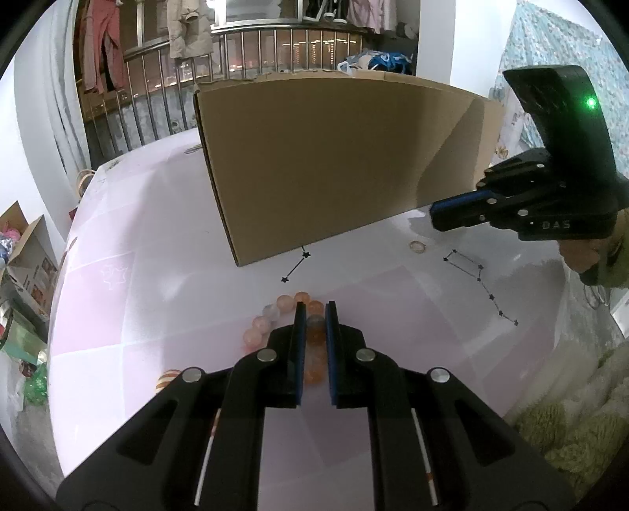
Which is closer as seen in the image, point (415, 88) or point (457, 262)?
point (415, 88)

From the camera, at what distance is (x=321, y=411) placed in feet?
0.314

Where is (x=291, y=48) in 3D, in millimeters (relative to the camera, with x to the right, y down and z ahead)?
(-221, -1830, 1607)

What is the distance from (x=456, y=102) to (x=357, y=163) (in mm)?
100

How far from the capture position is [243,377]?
6.3 centimetres

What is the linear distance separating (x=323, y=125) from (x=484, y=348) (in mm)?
157

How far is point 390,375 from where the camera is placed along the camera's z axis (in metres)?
0.064

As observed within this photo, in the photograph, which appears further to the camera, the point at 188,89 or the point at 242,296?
the point at 188,89

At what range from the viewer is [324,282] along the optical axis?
14.9 cm

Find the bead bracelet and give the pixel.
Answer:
[275, 318]

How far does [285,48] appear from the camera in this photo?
159.8 cm

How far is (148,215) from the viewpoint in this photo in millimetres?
205

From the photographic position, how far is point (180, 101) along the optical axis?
1558 millimetres

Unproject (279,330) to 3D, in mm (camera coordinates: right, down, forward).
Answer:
(-14, 32, 92)

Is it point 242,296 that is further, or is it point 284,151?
point 242,296

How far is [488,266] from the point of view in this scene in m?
0.158

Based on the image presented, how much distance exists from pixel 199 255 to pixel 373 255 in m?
0.127

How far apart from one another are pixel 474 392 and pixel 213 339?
0.489 ft
